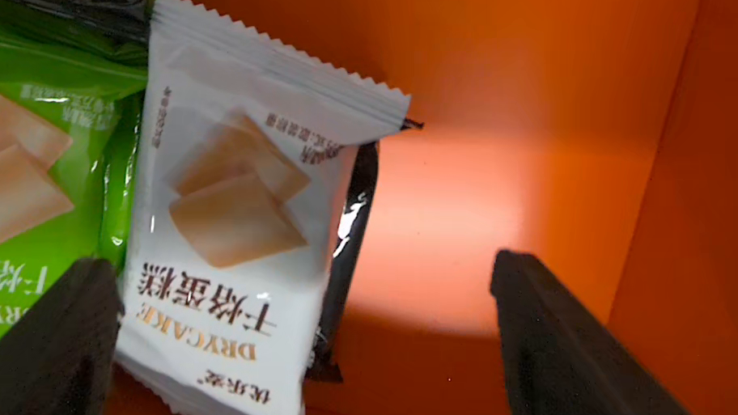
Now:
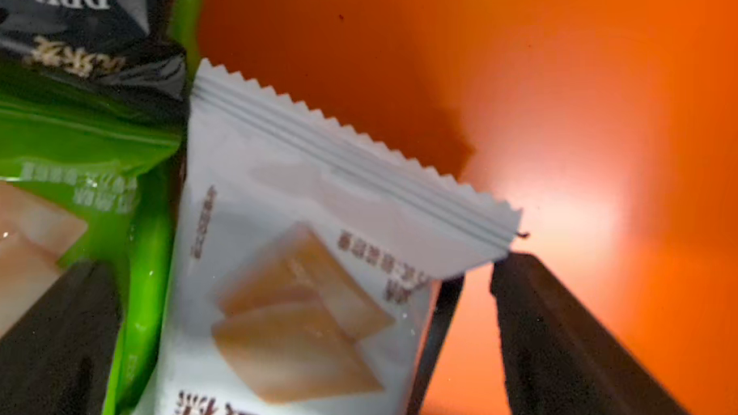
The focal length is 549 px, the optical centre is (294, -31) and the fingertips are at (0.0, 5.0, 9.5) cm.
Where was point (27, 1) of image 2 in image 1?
out of view
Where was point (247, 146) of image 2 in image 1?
[195, 56]
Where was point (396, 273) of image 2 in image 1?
[310, 141]
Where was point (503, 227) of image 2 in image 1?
[396, 108]
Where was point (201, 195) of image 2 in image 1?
[159, 95]
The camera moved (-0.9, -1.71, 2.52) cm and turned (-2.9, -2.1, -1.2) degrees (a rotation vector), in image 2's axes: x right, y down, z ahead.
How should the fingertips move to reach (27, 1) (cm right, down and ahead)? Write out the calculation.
In image 1: out of view, so can't triangulate
Estimated depth ≈ 8.7 cm
Right of the camera = (x − centre x) × depth / focal length = (27 − 294) × 8.7 / 549 = -4.2 cm
Down from the camera = (y − centre y) × depth / focal length = (1 − (-31)) × 8.7 / 549 = 0.5 cm
Offset = (right, down, depth) − fingertips = (-4.2, 0.5, 8.7) − (0.0, 5.0, 9.5) = (-4.2, -4.5, -0.8) cm
Would the fingertips close on that exact spot? no
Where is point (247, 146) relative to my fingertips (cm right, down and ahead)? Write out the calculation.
In image 1: (195, 56)
Lens distortion: small
Without the rotation = (195, 56) rotated by (2.9, 2.1, 1.2) degrees = (215, 25)
Parallax in y = 25 − 146 = -121 px
Pixels from centre = 25 − (-31) = 56 px
Depth = (focal length × move down − pixels from centre × move ahead) / parallax = (549 × (-1.71) − 56 × 2.52) / (-121) = (-938.79 − 141.12) / (-121) = -1079.91 / (-121) = 8.9 cm
Right of the camera ≈ -0.8 cm
Down from the camera ≈ 2.7 cm
Offset = (right, down, depth) − fingertips = (-0.8, 2.7, 8.9) − (0.0, 5.0, 9.5) = (-0.8, -2.3, -0.6) cm
Would the fingertips close on that exact spot? no
